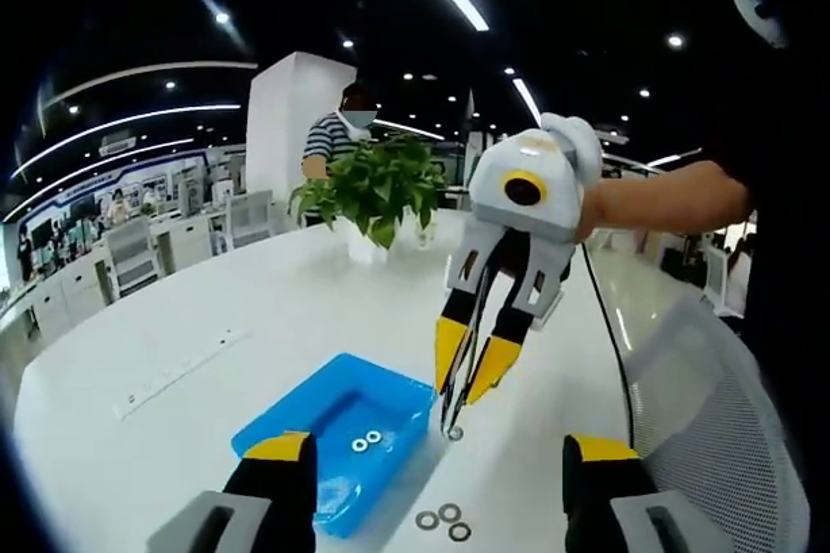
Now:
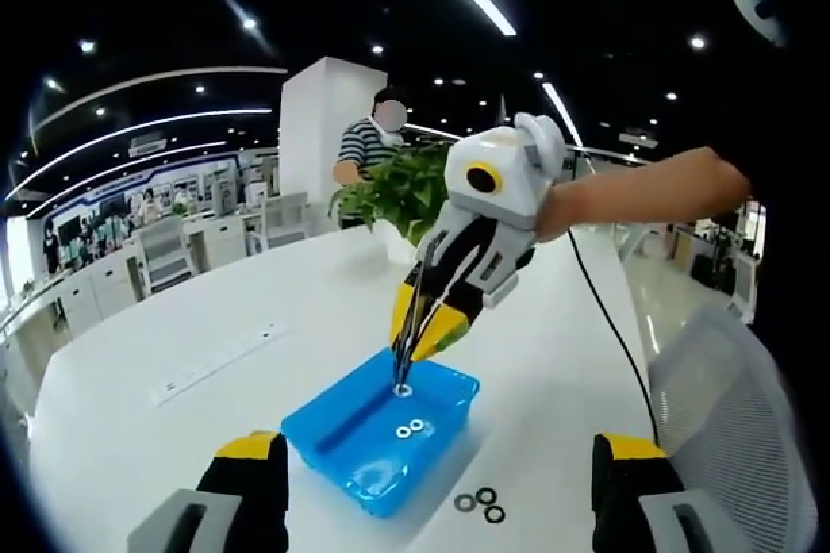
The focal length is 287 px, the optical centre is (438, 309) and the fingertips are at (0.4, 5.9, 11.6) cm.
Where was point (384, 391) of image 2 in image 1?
[340, 401]
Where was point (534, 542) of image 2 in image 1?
out of view
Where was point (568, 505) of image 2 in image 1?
[537, 517]
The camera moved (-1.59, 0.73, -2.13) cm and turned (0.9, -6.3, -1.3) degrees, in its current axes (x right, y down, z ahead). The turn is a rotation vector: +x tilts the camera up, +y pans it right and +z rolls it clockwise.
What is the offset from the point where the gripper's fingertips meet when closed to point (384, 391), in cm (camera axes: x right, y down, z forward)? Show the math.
In image 1: (340, 401)
Lens distortion: too large to triangulate
Estimated depth ≈ 32.9 cm
Right of the camera ≈ -6.5 cm
Down from the camera ≈ 9.8 cm
Offset = (right, down, depth) - fingertips = (-6.5, 9.8, 32.9) - (0.4, 5.9, 11.6) = (-6.9, 3.9, 21.3) cm
Is that point where the fingertips would close? no
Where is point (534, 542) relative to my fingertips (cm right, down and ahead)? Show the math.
In image 1: out of view, so can't triangulate
Estimated depth ≈ 16.7 cm
Right of the camera ≈ 7.9 cm
Down from the camera ≈ 19.2 cm
Offset = (right, down, depth) - fingertips = (7.9, 19.2, 16.7) - (0.4, 5.9, 11.6) = (7.5, 13.3, 5.1) cm
Is that point where the fingertips would close? no
